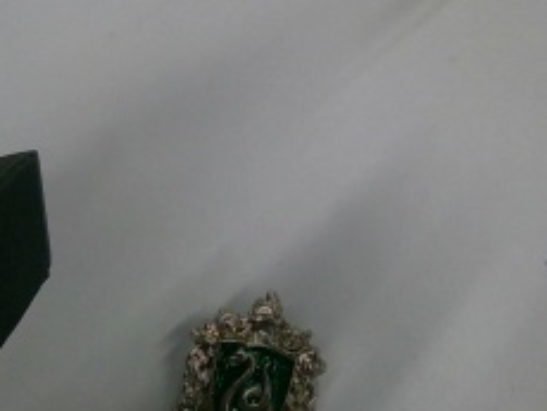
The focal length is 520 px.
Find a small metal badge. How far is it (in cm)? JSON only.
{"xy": [253, 362], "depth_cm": 12.7}
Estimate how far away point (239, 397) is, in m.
0.125
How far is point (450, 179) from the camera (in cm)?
17.4
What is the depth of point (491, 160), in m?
0.180
